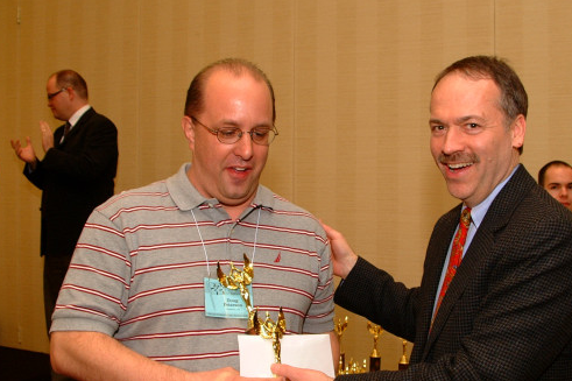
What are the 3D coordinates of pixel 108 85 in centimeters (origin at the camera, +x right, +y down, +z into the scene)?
(-160, -95, 620)

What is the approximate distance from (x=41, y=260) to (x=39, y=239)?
21 centimetres

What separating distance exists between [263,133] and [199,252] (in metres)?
0.33

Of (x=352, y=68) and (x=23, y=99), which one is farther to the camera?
(x=23, y=99)

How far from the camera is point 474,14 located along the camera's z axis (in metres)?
4.48

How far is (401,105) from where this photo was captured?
4.73 meters

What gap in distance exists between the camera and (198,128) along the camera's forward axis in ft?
5.40

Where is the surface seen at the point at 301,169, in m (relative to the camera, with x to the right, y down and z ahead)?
(0.12, -0.16, 5.18)

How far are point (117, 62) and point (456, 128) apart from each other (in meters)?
5.02

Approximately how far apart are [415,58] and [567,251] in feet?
11.2

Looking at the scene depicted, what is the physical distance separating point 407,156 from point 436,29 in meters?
0.90

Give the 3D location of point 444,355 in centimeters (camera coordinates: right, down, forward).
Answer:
(36, 38, 148)

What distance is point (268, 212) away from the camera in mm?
1697

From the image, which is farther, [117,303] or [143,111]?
[143,111]

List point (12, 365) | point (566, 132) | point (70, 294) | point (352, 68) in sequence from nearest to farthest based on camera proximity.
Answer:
point (70, 294) < point (566, 132) < point (352, 68) < point (12, 365)

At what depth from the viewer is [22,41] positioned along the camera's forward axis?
6.77 m

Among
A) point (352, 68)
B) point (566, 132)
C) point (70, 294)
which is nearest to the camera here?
point (70, 294)

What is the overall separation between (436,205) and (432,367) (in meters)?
3.22

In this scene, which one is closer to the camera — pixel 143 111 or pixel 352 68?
pixel 352 68

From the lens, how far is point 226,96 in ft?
5.24

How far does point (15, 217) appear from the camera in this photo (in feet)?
22.4

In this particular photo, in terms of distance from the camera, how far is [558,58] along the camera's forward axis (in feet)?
13.8

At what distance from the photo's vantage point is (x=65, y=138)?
464 cm
